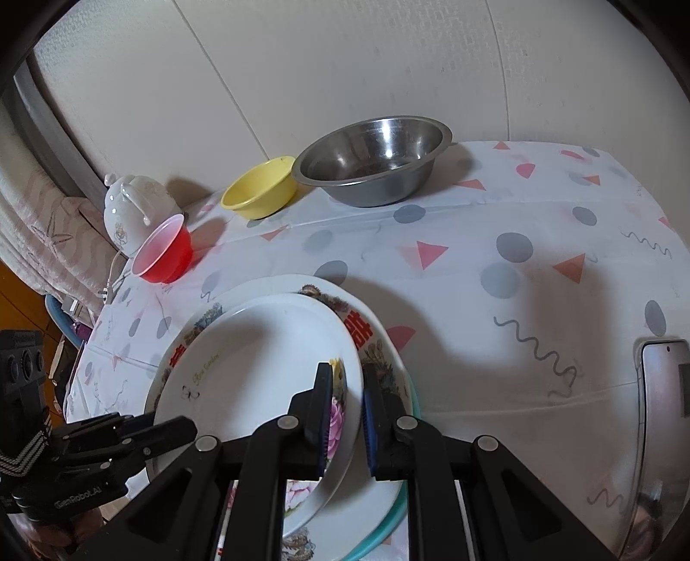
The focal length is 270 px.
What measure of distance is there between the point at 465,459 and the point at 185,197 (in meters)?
0.631

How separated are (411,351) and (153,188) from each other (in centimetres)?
50.1

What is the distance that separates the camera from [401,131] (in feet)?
0.873

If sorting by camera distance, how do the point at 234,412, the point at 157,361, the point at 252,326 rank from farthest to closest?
the point at 157,361 → the point at 252,326 → the point at 234,412

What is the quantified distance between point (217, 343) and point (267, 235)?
165 mm

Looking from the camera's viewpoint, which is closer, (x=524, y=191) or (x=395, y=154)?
(x=524, y=191)

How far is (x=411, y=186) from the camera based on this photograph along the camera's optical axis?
23.1cm

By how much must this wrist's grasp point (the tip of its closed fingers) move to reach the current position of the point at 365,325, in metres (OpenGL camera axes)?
(0.010, 0.025, -0.006)

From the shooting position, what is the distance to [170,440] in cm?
11.9

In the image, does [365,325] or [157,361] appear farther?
[157,361]

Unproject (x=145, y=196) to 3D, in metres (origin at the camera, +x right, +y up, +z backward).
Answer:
(-0.327, 0.174, -0.323)

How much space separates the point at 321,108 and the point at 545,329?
1.250 ft

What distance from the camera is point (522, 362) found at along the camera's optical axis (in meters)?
0.129

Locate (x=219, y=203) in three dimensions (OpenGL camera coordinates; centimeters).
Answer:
(-22.5, 17.8, -42.1)

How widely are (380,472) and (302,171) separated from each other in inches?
10.88

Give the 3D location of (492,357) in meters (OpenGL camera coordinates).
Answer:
(0.089, -0.034, -0.139)

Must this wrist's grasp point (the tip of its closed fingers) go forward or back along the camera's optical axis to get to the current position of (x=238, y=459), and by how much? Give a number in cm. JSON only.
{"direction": "back", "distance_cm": 6.9}

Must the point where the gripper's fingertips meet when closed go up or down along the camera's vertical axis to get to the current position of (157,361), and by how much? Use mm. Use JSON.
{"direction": "down", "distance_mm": 31}

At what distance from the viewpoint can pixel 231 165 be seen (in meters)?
0.410

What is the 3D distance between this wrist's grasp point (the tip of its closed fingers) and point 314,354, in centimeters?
2.2

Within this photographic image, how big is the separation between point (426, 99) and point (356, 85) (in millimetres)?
97

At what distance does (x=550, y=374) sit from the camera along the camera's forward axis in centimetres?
11.8

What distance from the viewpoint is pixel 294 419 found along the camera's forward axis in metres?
0.073

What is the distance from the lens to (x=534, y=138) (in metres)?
0.262

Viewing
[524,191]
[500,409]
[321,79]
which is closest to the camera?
[500,409]

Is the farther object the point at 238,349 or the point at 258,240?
the point at 258,240

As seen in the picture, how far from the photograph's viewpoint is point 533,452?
9.9cm
